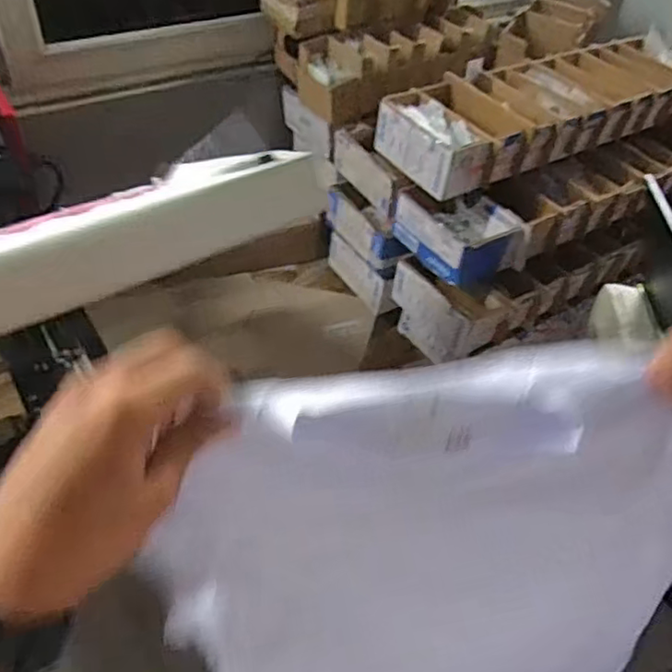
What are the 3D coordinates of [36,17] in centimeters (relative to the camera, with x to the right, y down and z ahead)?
(-40.1, -42.6, 84.8)

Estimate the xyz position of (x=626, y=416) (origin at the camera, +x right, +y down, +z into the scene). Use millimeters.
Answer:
(150, 42, 313)

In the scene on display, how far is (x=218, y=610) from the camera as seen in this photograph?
1.157 feet

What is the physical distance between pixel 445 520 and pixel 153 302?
0.766 m

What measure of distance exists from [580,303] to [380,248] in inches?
12.98

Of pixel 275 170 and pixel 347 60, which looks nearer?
pixel 275 170

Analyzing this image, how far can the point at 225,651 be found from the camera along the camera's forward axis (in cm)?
35.2

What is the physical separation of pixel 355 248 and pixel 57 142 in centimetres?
47.6

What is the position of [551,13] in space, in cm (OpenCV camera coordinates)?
(39.7, -59.1, 114.5)

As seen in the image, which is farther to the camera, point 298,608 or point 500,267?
point 500,267

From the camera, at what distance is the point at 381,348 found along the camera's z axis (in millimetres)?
1022

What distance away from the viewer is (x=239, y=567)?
34.3cm

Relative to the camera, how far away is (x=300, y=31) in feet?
3.140

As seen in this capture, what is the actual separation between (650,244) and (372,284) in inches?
17.31

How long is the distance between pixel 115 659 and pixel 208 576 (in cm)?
26.1

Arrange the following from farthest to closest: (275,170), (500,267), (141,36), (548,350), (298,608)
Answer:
(141,36) > (500,267) > (275,170) > (298,608) > (548,350)

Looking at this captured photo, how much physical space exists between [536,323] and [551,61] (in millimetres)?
467

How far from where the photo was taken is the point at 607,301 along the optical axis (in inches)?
35.17

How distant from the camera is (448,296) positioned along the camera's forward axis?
872mm

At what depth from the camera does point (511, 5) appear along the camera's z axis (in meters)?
1.261

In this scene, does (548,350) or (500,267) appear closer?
(548,350)

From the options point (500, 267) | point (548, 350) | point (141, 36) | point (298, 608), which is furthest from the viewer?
point (141, 36)

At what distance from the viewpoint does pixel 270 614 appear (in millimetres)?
347
